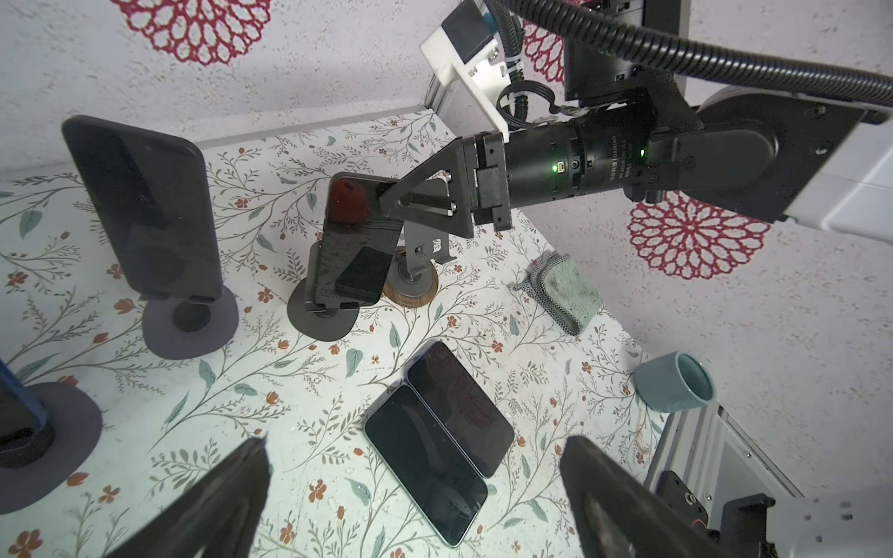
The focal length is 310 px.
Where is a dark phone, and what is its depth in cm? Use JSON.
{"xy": [438, 376], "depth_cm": 37.2}
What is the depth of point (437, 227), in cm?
24.0
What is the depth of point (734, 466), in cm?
49.7
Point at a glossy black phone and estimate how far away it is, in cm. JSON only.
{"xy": [141, 169], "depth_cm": 20.2}
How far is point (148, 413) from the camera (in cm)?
27.2
